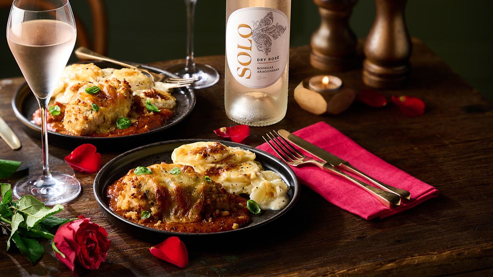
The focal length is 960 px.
From the viewpoint of this photo, the wooden pepper mill at x=389, y=26 is 1.240 m away.
Looking through the camera, the gold fork at x=326, y=166 is about 1.031 m away.
Pixel x=202, y=102 and the dark ceramic plate at x=164, y=156 differ in depth, and the closer of them is the dark ceramic plate at x=164, y=156.
The camera sees the tall wine glass at x=42, y=73 at a depth of 0.957 m.
